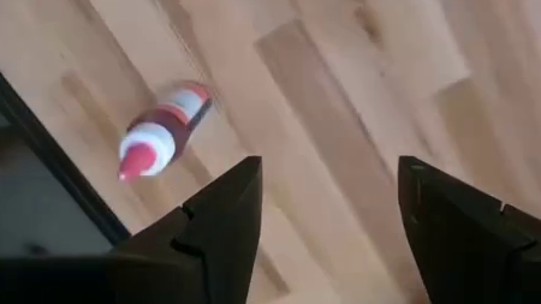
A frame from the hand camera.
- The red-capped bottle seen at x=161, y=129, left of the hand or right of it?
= left
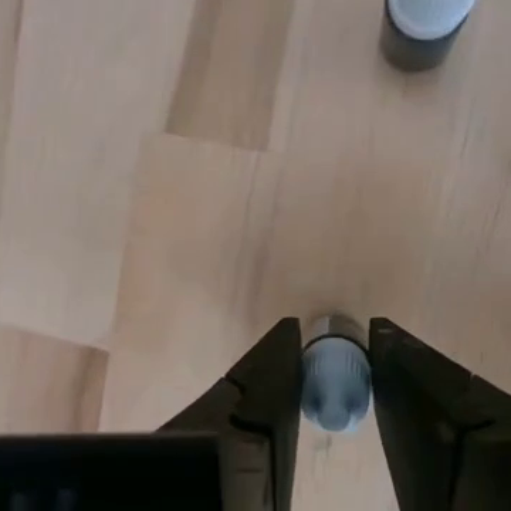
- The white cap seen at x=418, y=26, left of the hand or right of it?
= right
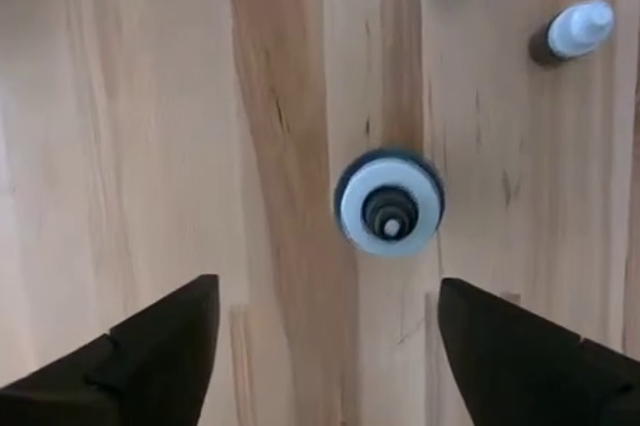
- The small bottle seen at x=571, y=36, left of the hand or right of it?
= right
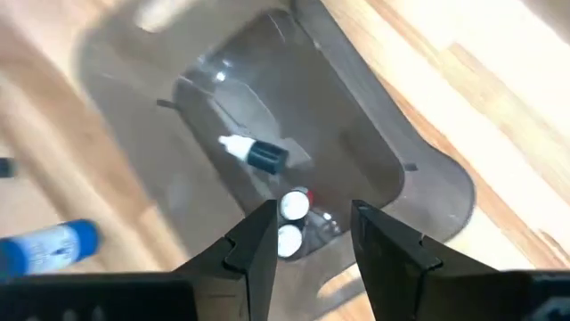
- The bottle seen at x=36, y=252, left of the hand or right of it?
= left
